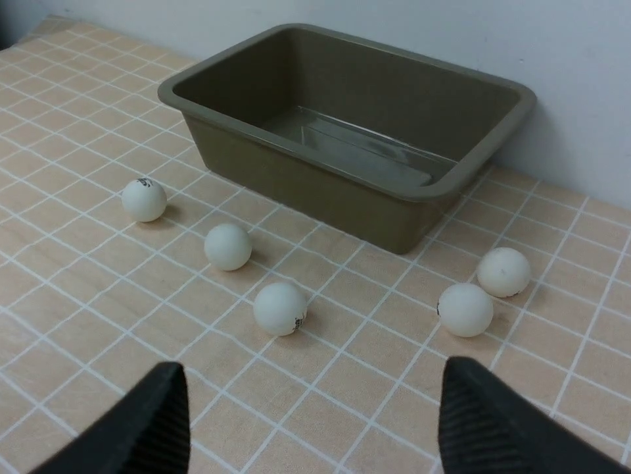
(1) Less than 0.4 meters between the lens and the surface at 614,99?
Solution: nope
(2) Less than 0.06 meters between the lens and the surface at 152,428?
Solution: nope
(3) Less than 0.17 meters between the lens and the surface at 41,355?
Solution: nope
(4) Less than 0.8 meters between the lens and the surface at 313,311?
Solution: yep
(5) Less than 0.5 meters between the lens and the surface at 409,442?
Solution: yep
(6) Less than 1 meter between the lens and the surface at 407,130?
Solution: yep
